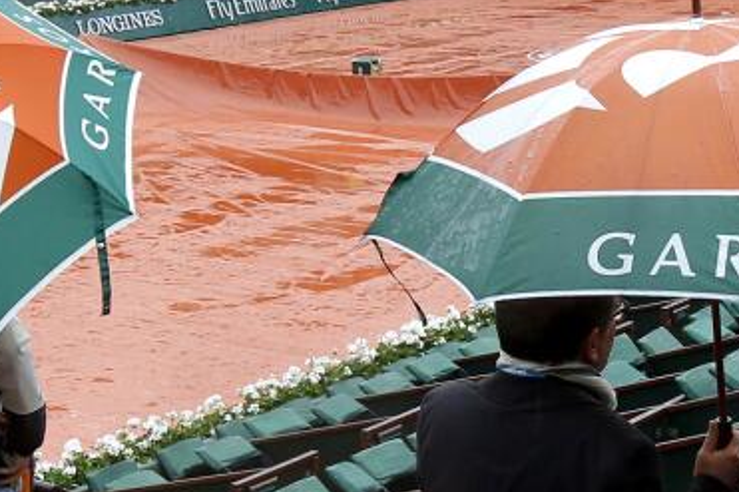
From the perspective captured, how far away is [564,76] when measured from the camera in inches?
146

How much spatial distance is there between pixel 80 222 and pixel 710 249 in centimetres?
151

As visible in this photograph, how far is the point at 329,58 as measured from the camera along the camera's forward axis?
24.0 meters

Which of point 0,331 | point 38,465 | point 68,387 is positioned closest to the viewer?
point 0,331

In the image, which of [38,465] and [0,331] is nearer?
[0,331]

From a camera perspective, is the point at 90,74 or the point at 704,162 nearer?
the point at 704,162

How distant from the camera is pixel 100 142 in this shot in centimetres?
433

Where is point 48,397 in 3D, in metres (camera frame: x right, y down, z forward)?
(-1.85, 0.88, 10.75)

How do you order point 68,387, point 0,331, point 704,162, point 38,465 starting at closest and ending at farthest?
1. point 704,162
2. point 0,331
3. point 38,465
4. point 68,387

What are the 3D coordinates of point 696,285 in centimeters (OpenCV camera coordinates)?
(55, 7, 325)

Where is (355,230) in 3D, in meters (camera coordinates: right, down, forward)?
(-0.11, -0.13, 14.83)

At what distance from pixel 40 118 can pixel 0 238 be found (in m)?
0.33

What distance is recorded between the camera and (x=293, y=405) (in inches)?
332

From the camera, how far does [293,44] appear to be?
25.6m

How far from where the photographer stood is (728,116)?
3.49m

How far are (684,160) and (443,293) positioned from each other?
927 cm

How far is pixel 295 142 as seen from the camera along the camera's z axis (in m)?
18.3

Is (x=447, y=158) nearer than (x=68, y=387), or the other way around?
(x=447, y=158)

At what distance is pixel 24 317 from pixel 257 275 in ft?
5.79

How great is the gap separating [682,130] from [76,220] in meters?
1.41

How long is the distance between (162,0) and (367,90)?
27.7 feet

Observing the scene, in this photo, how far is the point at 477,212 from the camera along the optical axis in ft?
11.5

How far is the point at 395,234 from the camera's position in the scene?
12.0ft
